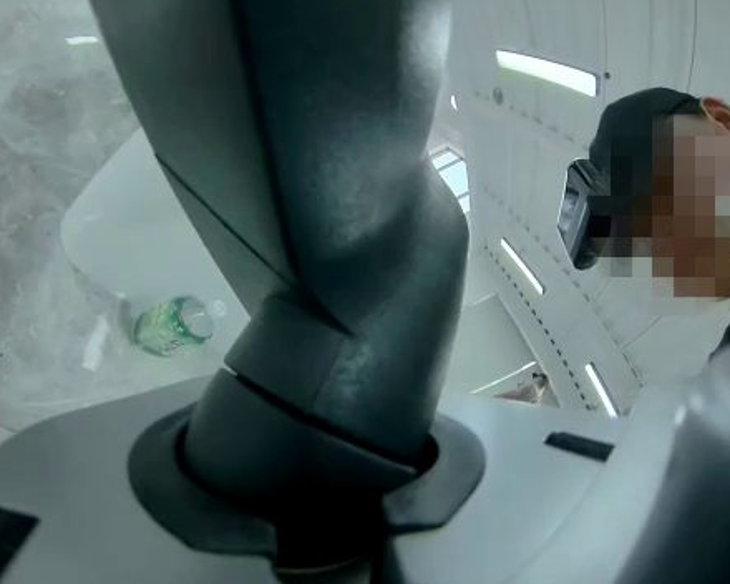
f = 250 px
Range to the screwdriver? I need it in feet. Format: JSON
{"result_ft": null}
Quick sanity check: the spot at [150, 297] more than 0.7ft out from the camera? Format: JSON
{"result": true}
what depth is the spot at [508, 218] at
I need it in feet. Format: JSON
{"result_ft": 14.8}
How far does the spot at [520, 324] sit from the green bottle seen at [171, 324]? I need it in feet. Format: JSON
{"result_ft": 19.9}
